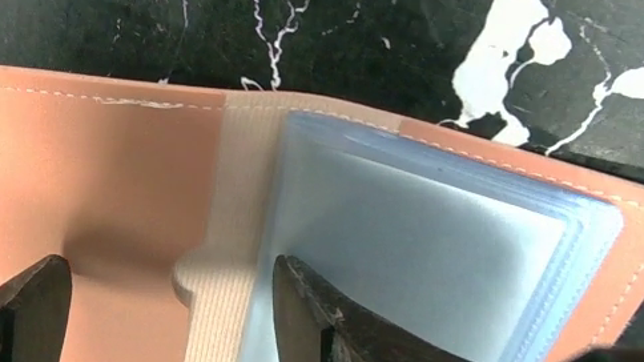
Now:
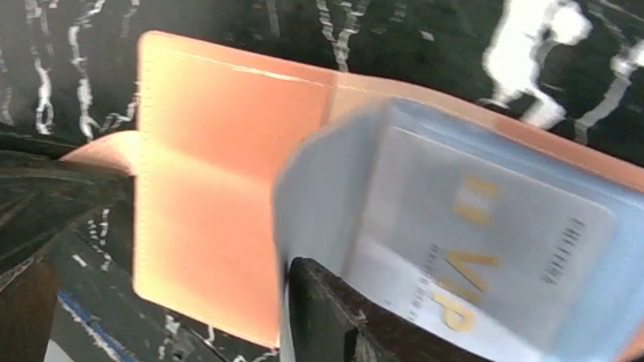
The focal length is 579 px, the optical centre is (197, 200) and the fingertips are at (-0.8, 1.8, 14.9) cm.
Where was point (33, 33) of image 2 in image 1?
out of view
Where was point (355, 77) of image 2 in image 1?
[281, 96]
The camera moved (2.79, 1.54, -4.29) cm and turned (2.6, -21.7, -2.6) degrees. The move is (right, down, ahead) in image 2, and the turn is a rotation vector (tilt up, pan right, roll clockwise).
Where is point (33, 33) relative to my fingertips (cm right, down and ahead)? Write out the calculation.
In image 1: out of view, so can't triangulate
Estimated depth ≈ 27.4 cm
Right of the camera = (x − centre x) × depth / focal length = (33 − 197) × 27.4 / 579 = -7.8 cm
Down from the camera = (y − centre y) × depth / focal length = (33 − 200) × 27.4 / 579 = -7.9 cm
Offset = (right, down, depth) − fingertips = (-7.8, -7.9, 27.4) − (-0.8, 1.8, 14.9) = (-7.0, -9.7, 12.5) cm
Is that point where the fingertips would close? no
